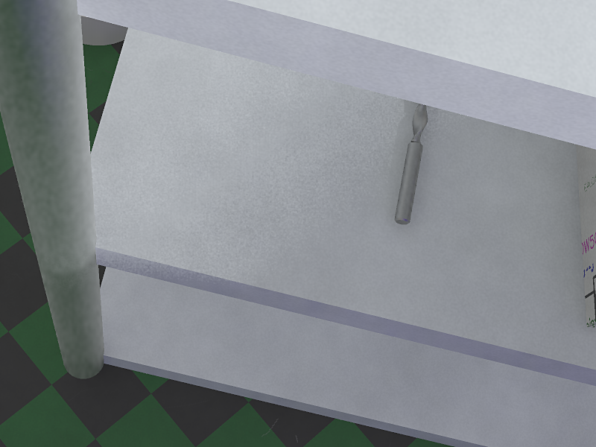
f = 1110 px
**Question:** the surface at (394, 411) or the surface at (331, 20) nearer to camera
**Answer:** surface at (331, 20)

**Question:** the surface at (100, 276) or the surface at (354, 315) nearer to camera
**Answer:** surface at (354, 315)

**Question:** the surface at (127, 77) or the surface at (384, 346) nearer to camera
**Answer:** surface at (127, 77)

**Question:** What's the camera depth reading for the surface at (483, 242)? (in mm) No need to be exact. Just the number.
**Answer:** 342

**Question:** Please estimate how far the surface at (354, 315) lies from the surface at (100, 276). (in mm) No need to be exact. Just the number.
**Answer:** 196

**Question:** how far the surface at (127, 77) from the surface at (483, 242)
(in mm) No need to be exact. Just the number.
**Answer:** 120

